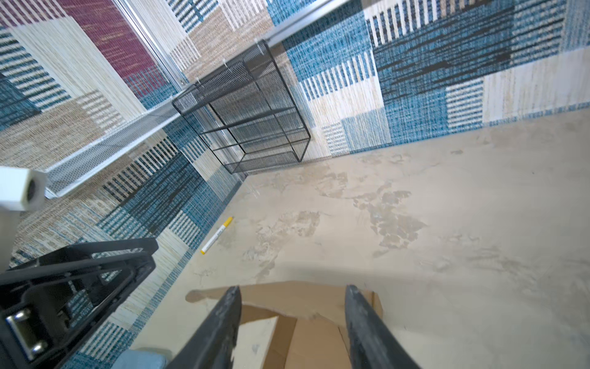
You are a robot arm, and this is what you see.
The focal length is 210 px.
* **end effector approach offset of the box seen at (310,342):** 13.7cm
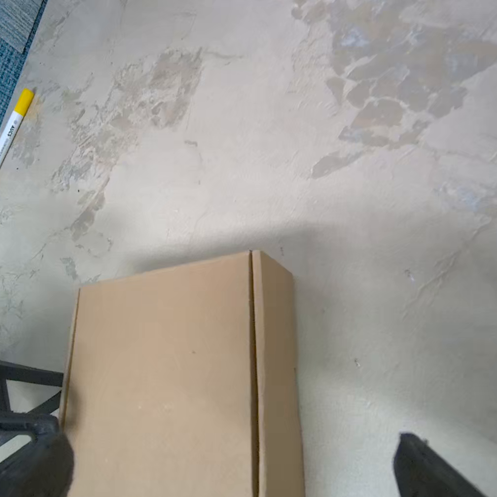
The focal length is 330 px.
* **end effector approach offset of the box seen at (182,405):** 6.7cm
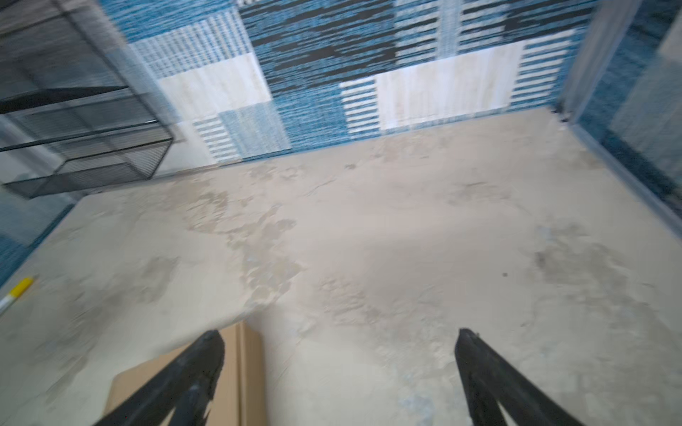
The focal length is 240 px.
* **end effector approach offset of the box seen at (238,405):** 6.2cm
